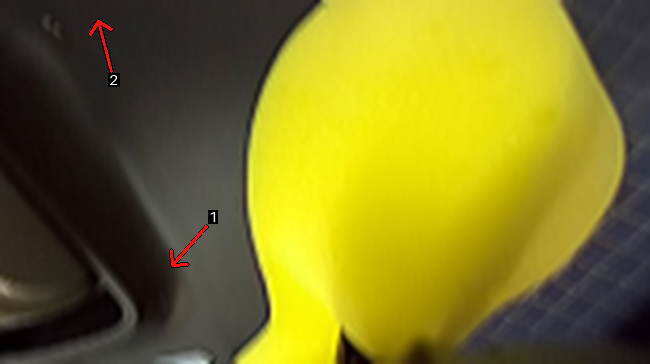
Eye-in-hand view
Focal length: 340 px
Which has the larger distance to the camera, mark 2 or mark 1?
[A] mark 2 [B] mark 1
[B] mark 1
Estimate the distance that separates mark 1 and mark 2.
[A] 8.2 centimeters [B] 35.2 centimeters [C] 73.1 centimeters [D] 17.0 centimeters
[D] 17.0 centimeters
